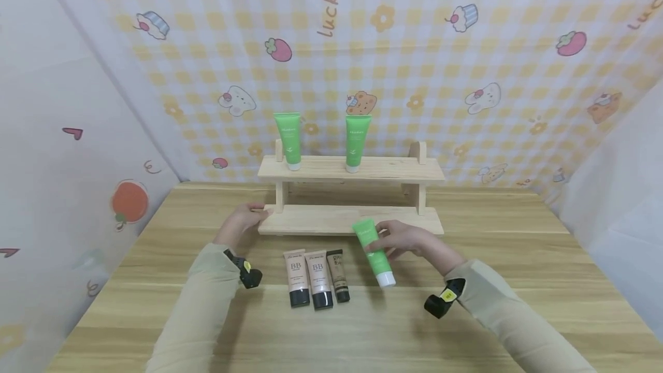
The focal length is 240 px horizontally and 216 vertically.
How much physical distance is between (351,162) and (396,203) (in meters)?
0.191

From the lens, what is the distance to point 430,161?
1.758 feet

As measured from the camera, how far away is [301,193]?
2.080 feet

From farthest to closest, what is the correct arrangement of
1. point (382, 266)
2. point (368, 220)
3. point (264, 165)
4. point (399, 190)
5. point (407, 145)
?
point (399, 190) → point (407, 145) → point (264, 165) → point (368, 220) → point (382, 266)

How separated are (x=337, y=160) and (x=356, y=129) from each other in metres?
0.121

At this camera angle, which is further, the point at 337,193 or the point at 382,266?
the point at 337,193

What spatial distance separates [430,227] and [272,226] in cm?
33.2

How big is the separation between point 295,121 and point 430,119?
1.013ft

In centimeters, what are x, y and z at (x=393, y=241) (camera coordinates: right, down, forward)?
(9.3, 9.8, 38.7)

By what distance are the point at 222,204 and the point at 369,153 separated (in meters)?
0.389

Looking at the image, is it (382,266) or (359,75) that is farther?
(359,75)

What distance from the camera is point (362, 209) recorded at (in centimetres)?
54.8

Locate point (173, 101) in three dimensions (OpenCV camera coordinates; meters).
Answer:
(-0.333, -0.192, 0.495)

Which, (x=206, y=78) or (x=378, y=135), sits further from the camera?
(x=378, y=135)

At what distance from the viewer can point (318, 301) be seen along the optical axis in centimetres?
44.7

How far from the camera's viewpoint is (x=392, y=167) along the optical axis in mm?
527

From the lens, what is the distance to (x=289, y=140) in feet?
1.471

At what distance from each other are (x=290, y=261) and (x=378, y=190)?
30.3cm

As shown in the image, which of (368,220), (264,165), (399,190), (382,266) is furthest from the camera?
(399,190)

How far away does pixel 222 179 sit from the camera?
663 millimetres

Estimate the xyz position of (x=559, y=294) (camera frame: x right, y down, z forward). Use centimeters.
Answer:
(41.6, 22.3, 44.7)

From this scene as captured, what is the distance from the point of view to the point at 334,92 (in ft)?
1.595

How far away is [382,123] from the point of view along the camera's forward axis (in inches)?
21.55
